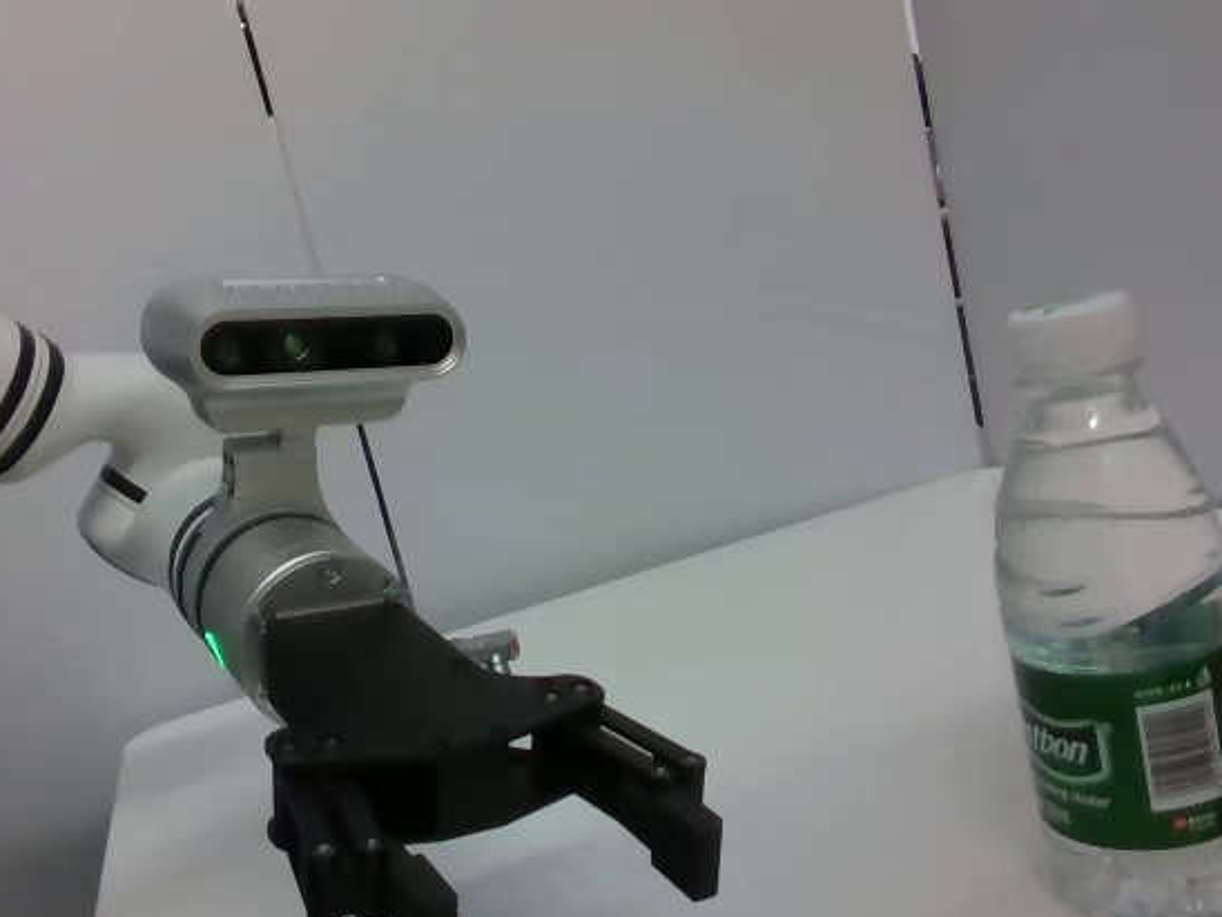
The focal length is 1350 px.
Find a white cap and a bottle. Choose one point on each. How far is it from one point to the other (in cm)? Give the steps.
White cap: pixel (1080, 335), depth: about 34.9 cm
Bottle: pixel (1104, 523), depth: about 35.6 cm
Gap in the image plane: about 4.9 cm
Depth gap = 35.6 - 34.9 = 0.7 cm
Total distance = sqrt(gap in the image plane^2 + depth gap^2) = sqrt(4.9^2 + 0.7^2) = 4.9 cm
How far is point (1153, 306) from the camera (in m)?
0.720
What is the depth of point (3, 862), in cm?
83.1
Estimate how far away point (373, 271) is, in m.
0.826
